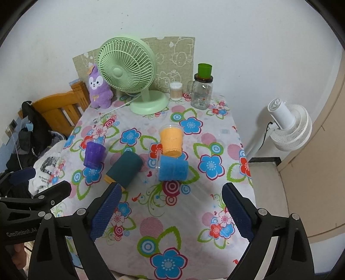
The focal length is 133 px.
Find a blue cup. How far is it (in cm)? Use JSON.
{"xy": [172, 168], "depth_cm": 31.6}
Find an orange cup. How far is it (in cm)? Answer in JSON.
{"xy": [172, 141], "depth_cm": 36.8}
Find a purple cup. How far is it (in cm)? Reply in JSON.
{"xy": [94, 154], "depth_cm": 35.4}
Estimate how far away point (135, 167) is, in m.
0.345
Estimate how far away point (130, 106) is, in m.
0.563
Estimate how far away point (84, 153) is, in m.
0.422
